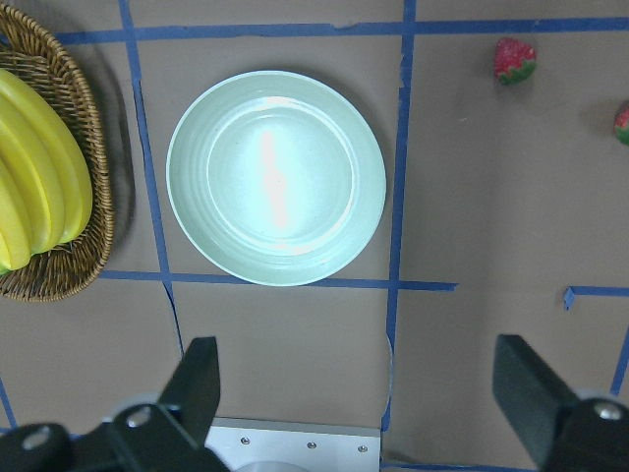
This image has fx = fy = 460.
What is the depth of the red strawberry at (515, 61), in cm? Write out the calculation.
Real span ≈ 3.3 cm
Edge pixels: (515, 39), (515, 83)
Span in pixels = 83 − 39 = 44 px
Depth = focal length × real span / span in pixels = 460 × 3.3 / 44 = 34.5 cm
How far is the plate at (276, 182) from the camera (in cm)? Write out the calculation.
Real span ≈ 19.5 cm
Edge pixels: (167, 178), (384, 178)
Span in pixels = 384 − 167 = 217 px
Depth = focal length × real span / span in pixels = 460 × 19.5 / 217 = 41.3 cm
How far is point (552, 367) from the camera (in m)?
0.481
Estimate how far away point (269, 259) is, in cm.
44.8
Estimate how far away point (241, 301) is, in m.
0.485
